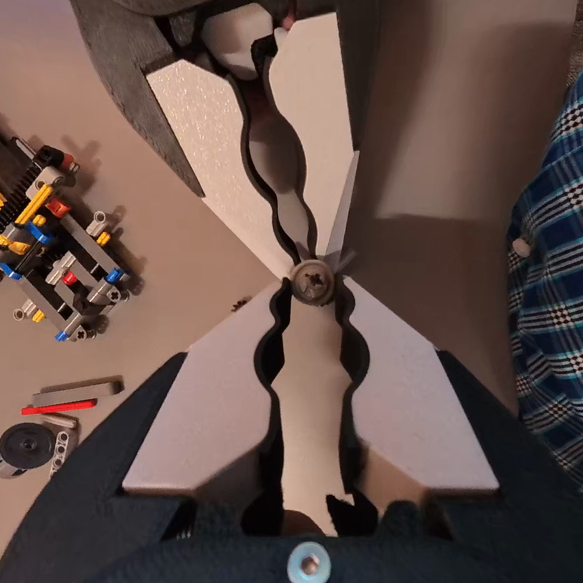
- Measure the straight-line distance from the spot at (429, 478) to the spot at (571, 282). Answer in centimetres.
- about 11.3 centimetres
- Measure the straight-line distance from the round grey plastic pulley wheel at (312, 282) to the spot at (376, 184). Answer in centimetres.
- about 9.1 centimetres
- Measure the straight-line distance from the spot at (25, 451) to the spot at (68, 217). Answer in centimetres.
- about 13.8 centimetres
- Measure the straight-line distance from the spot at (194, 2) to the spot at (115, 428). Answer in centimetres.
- about 11.7 centimetres
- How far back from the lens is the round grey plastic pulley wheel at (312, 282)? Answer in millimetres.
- about 146 millimetres
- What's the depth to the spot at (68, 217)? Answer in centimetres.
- about 22.2 centimetres
